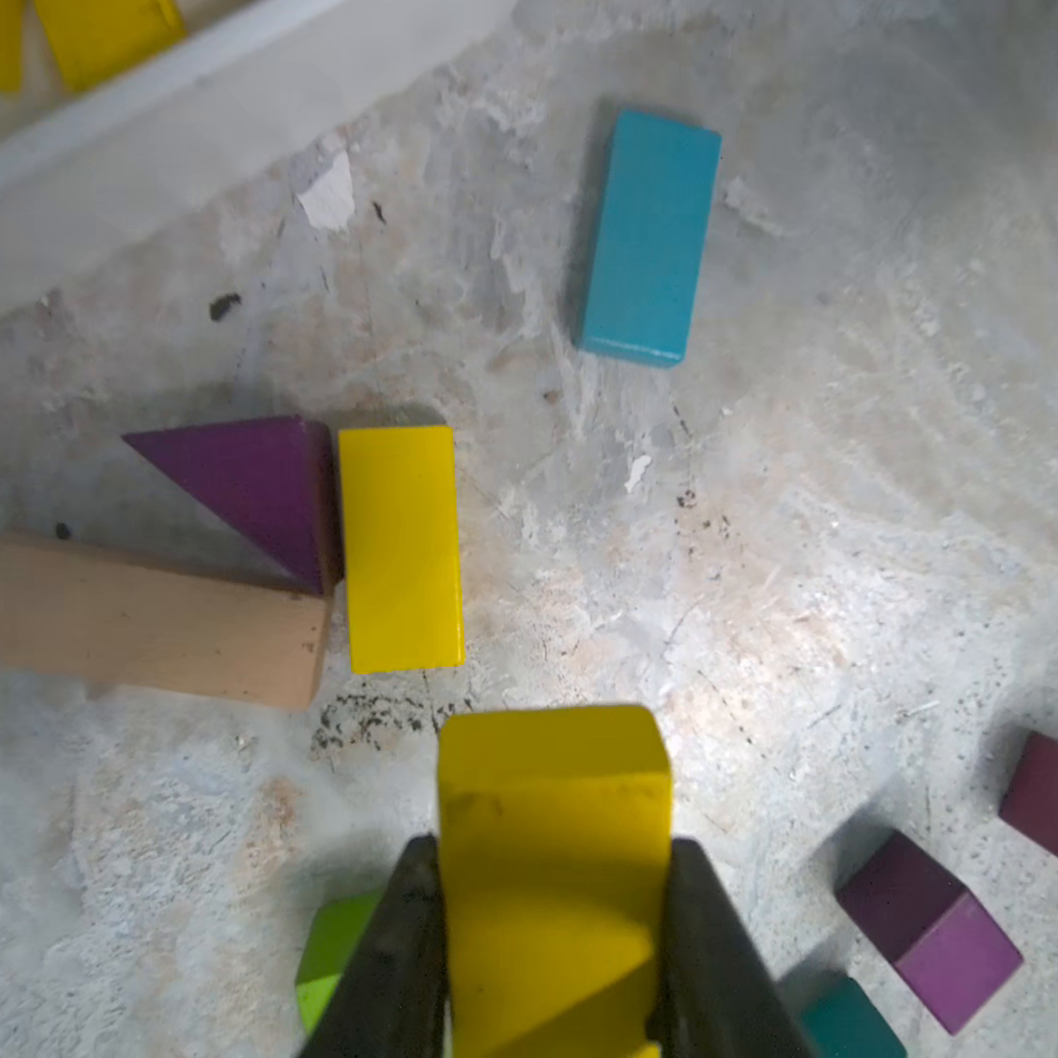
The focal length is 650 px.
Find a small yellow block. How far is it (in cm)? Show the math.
Location: (552, 780)
Endpoints: (442, 884), (666, 881)
Span in pixels = √((666 − 442)² + (884 − 881)²) = 224 px
Real span ≈ 2.7 cm
Depth = focal length × real span ÷ span in pixels = 650 × 2.7 ÷ 224 = 7.8 cm
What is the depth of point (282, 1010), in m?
0.19
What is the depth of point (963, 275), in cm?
20.0
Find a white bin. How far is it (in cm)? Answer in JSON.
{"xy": [144, 149], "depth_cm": 12.4}
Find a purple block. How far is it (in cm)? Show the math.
Location: (905, 900)
Endpoints: (890, 963), (972, 895)
Span in pixels = √((972 − 890)² + (963 − 895)²) = 107 px
Real span ≈ 2.9 cm
Depth = focal length × real span ÷ span in pixels = 650 × 2.9 ÷ 107 = 17.6 cm
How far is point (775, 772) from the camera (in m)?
0.20
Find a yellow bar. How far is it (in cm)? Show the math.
Location: (393, 464)
Endpoints: (345, 552), (458, 546)
Span in pixels = √((458 − 345)² + (552 − 546)²) = 113 px
Real span ≈ 2.9 cm
Depth = focal length × real span ÷ span in pixels = 650 × 2.9 ÷ 113 = 16.7 cm
